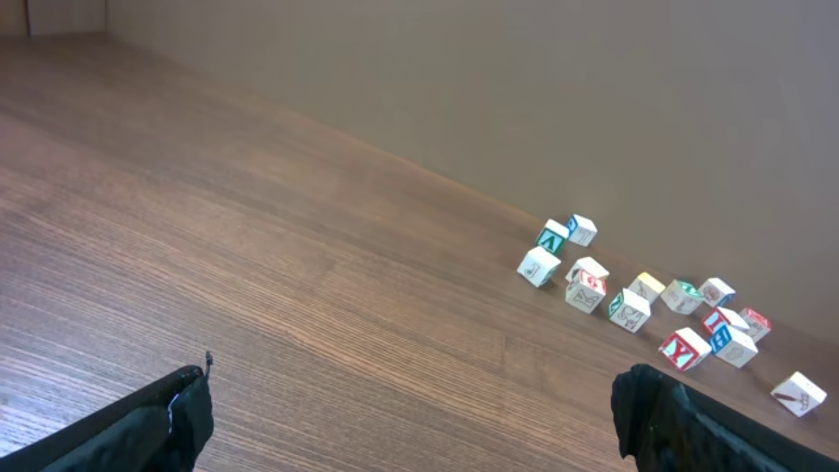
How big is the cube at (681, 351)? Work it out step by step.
Physical size ≈ 3.6 cm
Edges: (672, 361), (697, 336)
Size in the image = √((697 - 672)² + (361 - 336)²) = 35 px
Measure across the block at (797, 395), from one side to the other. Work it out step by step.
Physical size ≈ 3.7 cm
Edges: (787, 408), (810, 381)
Size in the image = √((810 - 787)² + (408 - 381)²) = 35 px
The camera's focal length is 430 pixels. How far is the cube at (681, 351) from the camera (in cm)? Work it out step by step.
Depth = focal length · physical size / size in the image = 430 · 3.6 / 35 = 44.2 cm
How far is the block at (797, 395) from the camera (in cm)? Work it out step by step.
Depth = focal length · physical size / size in the image = 430 · 3.7 / 35 = 45.5 cm
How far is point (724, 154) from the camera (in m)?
0.538
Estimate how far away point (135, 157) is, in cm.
38.9
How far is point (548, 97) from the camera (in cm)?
54.5
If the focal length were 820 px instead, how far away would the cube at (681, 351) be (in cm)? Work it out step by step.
Depth = focal length · physical size / size in the image = 820 · 3.6 / 35 = 84.3 cm
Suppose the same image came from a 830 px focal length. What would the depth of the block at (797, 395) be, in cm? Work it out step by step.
Depth = focal length · physical size / size in the image = 830 · 3.7 / 35 = 87.7 cm
